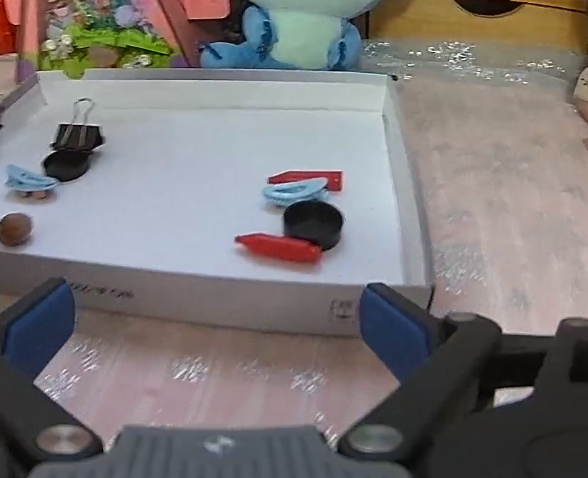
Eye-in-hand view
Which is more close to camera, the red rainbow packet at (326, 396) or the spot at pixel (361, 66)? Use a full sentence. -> This image doesn't seem to have a red rainbow packet in it.
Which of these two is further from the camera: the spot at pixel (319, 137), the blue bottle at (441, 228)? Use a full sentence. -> I don't see the blue bottle anywhere in the frame.
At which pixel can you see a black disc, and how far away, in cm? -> (312, 223), 29.0 centimeters
